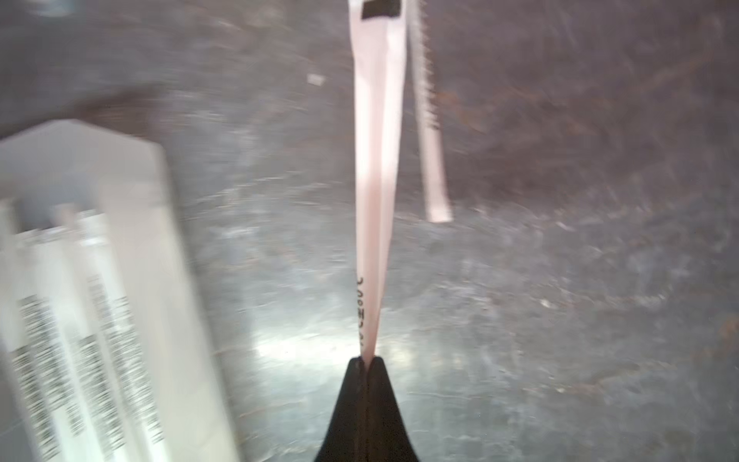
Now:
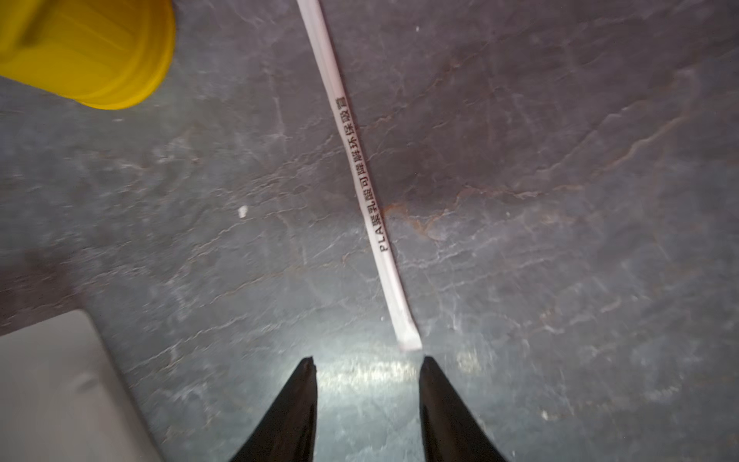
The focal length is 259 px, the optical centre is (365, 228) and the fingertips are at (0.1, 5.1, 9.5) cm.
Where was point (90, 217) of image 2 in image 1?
[184, 64]
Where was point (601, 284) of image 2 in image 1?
[613, 193]
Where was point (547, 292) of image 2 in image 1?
[564, 192]
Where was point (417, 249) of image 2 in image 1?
[459, 136]
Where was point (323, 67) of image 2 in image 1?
out of view
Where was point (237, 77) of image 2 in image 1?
out of view
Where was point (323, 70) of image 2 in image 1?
out of view
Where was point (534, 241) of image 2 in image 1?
[561, 145]
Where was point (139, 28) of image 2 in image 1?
out of view
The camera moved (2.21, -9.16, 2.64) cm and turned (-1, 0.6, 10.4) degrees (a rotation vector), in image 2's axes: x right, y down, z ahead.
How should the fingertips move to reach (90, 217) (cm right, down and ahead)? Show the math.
In image 1: (184, 64)
Lens distortion: small, but non-square pixels can throw off triangulation
Depth by eye ~ 17.8 cm
Right of the camera = (x - centre x) * depth / focal length = (90 - 365) * 17.8 / 259 = -18.9 cm
Down from the camera = (y - centre y) * depth / focal length = (217 - 228) * 17.8 / 259 = -0.8 cm
Offset = (right, down, depth) - fingertips = (-18.9, -0.8, 17.8) - (0.1, 5.1, 9.5) = (-19.0, -5.9, 8.3) cm
Between the fingers? no
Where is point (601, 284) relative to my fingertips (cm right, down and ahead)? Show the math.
In image 1: (613, 193)
Lens distortion: small
Corrected for the turn = (613, 193) rotated by (1, -0.6, -10.4) degrees = (598, 145)
Disparity in y = 145 - 284 = -139 px
Pixels from centre = 145 - 228 = -83 px
Depth = (focal length * move down - pixels from centre * move ahead) / disparity = (259 * (-9.16) - (-83) * 2.64) / (-139) = (-2372.44 - (-219.12)) / (-139) = -2153.32 / (-139) = 15.5 cm
Right of the camera ~ 14.2 cm
Down from the camera ~ 3.2 cm
Offset = (right, down, depth) - fingertips = (14.2, 3.2, 15.5) - (0.1, 5.1, 9.5) = (14.1, -1.9, 6.0) cm
Between the fingers? no
